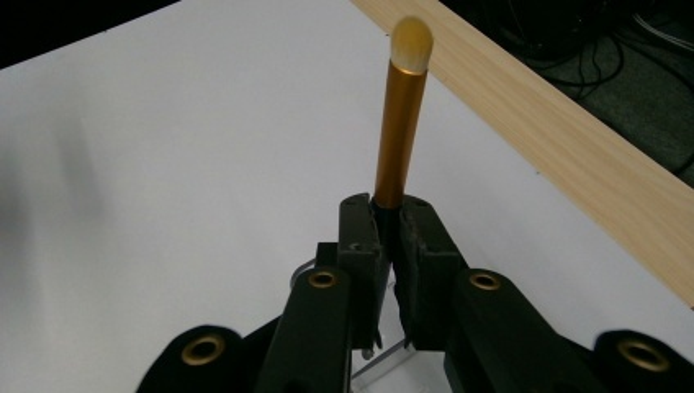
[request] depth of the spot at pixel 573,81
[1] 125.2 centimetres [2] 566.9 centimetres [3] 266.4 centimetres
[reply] 1
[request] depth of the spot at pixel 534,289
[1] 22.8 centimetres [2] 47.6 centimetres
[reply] 1
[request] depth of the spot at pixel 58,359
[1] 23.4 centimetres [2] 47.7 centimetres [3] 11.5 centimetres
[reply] 1
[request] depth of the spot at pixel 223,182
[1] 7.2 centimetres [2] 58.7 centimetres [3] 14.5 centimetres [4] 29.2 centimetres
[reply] 4
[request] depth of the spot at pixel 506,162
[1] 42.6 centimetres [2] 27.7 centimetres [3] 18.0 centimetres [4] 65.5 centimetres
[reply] 2
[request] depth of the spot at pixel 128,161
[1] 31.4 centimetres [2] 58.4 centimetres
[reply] 1
